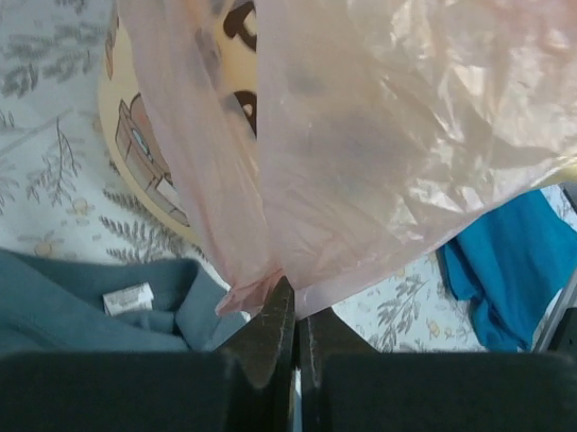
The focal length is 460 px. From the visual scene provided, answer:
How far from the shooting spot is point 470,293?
426 mm

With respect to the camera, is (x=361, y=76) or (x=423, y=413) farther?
(x=361, y=76)

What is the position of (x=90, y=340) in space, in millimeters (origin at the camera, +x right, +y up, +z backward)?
(-106, -67, -247)

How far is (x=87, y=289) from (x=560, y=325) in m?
0.491

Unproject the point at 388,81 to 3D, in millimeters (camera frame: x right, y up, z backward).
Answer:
(25, 33, -112)

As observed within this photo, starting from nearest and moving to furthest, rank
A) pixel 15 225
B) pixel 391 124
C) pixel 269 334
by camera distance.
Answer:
pixel 269 334, pixel 391 124, pixel 15 225

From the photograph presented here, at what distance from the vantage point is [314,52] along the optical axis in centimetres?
11.2

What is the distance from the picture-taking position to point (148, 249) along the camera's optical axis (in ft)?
0.965

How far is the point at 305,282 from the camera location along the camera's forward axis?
11.9 centimetres

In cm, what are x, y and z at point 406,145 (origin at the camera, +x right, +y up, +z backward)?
(3.0, 1.8, -11.5)

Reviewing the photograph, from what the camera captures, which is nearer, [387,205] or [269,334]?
[269,334]

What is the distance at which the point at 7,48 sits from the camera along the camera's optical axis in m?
0.285

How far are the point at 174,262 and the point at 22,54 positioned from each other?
0.159 metres

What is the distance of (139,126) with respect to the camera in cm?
22.6

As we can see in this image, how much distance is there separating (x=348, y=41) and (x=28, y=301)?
20.8 centimetres

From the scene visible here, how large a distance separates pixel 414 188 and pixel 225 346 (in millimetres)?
62

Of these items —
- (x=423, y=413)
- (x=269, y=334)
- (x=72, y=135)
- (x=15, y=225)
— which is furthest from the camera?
(x=72, y=135)

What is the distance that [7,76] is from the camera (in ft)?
0.919

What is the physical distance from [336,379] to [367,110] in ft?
0.297

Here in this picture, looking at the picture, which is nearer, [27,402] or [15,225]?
[27,402]

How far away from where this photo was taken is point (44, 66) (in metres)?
0.293

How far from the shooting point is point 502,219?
0.465 m

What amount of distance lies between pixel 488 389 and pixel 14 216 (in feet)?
0.934
